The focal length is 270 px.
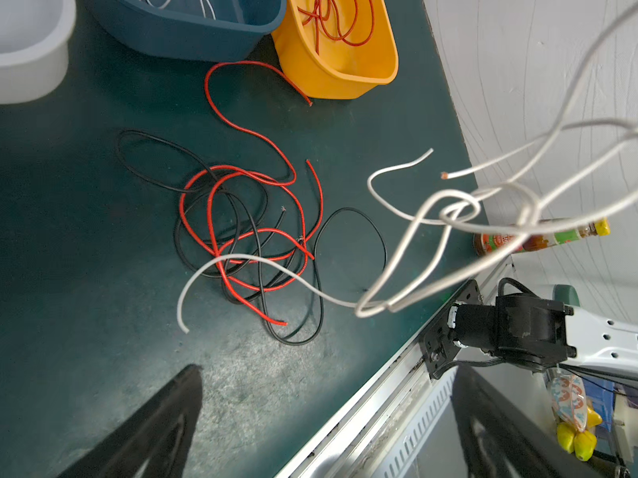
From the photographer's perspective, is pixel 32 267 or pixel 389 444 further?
pixel 389 444

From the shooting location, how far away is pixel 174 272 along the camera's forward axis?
232 mm

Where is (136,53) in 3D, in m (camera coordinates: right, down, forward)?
(-0.159, -0.151, 0.233)

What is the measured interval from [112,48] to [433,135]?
0.483m

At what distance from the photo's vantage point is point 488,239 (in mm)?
511

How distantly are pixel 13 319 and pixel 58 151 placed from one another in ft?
0.361

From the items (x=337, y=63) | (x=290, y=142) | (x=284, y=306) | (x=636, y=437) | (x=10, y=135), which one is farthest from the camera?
(x=636, y=437)

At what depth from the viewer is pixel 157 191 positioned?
9.12 inches

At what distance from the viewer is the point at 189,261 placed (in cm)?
24.0

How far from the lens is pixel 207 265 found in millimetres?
239

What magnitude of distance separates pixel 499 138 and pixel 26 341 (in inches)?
29.79

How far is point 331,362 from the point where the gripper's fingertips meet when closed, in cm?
23.4

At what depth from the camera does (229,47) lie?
24.7cm

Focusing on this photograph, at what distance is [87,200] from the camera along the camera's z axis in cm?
20.5

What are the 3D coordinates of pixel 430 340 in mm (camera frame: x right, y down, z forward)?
(169, 143, 408)

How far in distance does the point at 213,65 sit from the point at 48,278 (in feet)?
0.731

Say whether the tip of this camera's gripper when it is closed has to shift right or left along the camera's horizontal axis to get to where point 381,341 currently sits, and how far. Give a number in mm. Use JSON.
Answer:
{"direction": "right", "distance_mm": 83}

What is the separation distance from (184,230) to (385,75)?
30.6 centimetres

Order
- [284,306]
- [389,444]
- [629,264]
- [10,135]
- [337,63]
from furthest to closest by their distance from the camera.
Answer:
1. [629,264]
2. [337,63]
3. [389,444]
4. [284,306]
5. [10,135]

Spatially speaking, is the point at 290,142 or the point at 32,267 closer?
the point at 32,267

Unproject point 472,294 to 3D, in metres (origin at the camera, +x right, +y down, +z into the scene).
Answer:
(0.286, 0.097, 0.498)

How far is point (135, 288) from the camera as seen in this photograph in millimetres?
215

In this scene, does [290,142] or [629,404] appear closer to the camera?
[290,142]

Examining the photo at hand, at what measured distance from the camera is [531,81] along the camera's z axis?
19.87 inches

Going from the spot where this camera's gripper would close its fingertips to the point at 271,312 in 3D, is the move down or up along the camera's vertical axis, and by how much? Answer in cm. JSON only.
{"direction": "down", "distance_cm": 2.2}

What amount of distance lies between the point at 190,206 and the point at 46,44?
12.4 cm

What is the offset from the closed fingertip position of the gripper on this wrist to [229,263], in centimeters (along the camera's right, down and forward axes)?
(-8.6, -2.6, 16.2)
